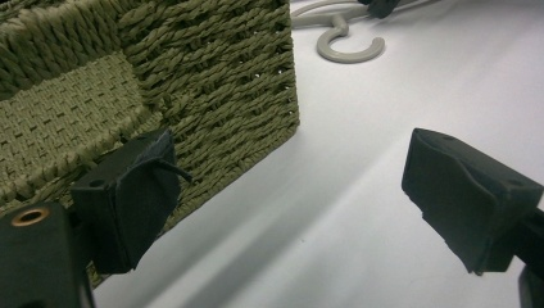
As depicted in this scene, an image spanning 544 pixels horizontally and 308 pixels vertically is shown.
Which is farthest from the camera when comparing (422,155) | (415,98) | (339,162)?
(415,98)

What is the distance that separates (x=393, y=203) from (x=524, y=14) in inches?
11.29

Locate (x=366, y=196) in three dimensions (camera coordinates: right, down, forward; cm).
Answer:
(5.5, 2.5, 16.3)

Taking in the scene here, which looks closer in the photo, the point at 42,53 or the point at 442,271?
the point at 42,53

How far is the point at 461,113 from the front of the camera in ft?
0.66

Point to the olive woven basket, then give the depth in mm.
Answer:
[218,77], 141 mm

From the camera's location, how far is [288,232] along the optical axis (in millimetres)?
154

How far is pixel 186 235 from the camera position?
0.16 meters

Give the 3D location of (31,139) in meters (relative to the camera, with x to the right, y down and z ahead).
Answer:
(-0.208, -0.013, 0.238)

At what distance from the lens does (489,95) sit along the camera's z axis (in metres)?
0.21

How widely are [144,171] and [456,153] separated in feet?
0.29

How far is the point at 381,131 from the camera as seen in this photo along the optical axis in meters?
0.20

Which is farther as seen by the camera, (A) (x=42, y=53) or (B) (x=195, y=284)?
(B) (x=195, y=284)

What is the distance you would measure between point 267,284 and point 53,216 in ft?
0.33

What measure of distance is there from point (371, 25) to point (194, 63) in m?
0.26

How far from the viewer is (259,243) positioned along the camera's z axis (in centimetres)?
15.1

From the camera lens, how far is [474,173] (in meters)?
0.07

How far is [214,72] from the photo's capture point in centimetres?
13.8
